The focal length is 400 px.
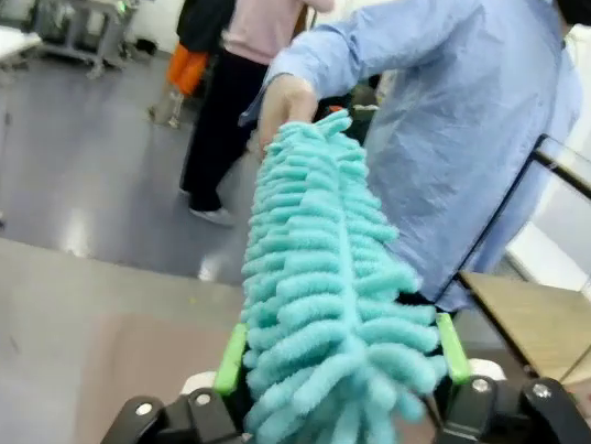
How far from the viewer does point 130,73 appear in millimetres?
4314

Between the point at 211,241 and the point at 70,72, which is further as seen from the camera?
the point at 70,72

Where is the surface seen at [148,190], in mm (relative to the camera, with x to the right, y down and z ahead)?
(-914, -194, 2352)

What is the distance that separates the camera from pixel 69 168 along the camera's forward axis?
2219 millimetres

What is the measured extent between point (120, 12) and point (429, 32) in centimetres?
420.1

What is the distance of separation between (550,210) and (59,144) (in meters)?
3.114

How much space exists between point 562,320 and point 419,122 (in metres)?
0.398

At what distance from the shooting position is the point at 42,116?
2.616 m

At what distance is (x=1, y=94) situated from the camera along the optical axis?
259.4cm

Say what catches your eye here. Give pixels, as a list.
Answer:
- duster (328, 309)

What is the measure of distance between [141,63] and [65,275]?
4.288 metres

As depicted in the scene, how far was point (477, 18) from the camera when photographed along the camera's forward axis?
55.2 centimetres

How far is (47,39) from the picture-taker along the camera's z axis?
373.1 centimetres

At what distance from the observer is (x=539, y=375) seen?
0.340 meters

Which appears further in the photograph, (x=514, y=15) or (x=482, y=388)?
(x=514, y=15)

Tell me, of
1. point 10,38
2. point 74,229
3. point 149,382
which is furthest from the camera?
point 74,229

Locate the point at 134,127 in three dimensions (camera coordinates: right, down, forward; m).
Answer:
(-1.335, -0.775, 3.058)

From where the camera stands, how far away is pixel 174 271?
1.849 metres
